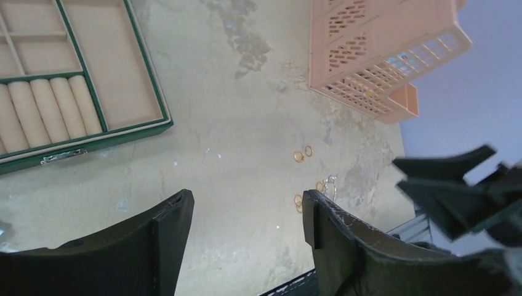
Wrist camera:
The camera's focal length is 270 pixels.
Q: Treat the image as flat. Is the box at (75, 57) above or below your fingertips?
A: above
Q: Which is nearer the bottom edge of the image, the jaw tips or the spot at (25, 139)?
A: the jaw tips
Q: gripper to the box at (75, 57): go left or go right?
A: left
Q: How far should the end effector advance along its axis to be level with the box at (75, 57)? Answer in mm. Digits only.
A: 173
